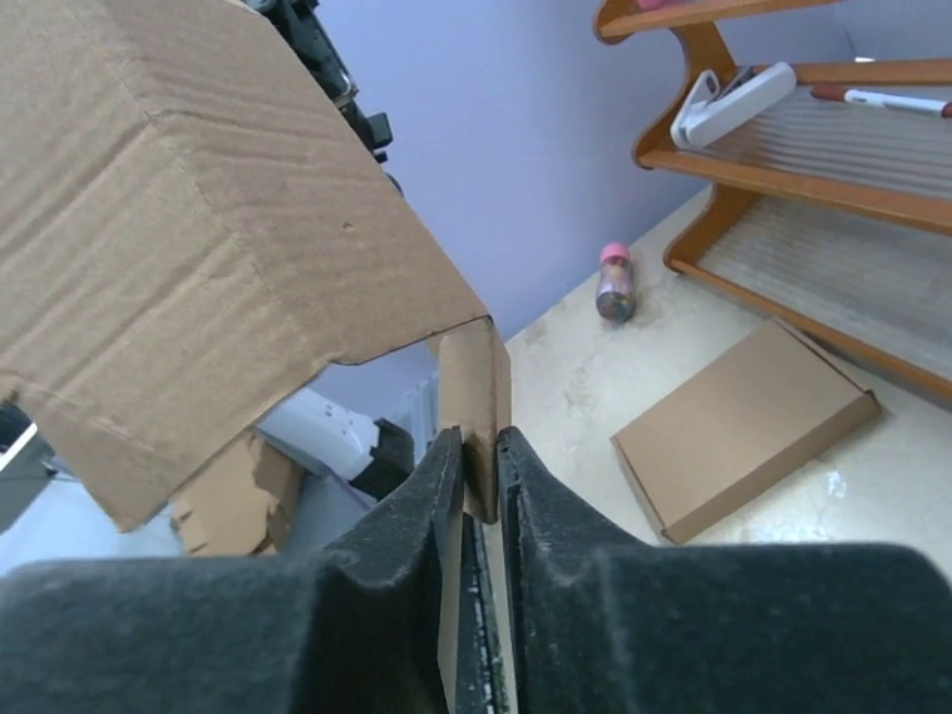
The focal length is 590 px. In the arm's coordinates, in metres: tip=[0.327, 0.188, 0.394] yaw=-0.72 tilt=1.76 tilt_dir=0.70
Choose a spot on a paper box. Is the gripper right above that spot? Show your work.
Paper box: at (771, 402)
Where the gripper would land: (481, 426)
Offset right in the image ≈ 0.051 m
Offset up in the image ≈ 0.274 m
Image right, in the arm's axes = (cos(yaw), sin(yaw)) = (cos(-0.72), sin(-0.72)) = (0.752, -0.659)
Image up, in the arm's axes = (-sin(yaw), cos(yaw)) = (0.659, 0.752)
Move = offset right × image right + offset up × image up = 0.051 × (0.752, -0.659) + 0.274 × (0.659, 0.752) = (0.219, 0.172) m
Target = tip + move = (0.327, 0.188) + (0.219, 0.172) = (0.546, 0.360) m
Distance to move = √(0.219² + 0.172²) = 0.278 m
Lined up (within 0.02 m)? 0.278 ≥ 0.02, so no
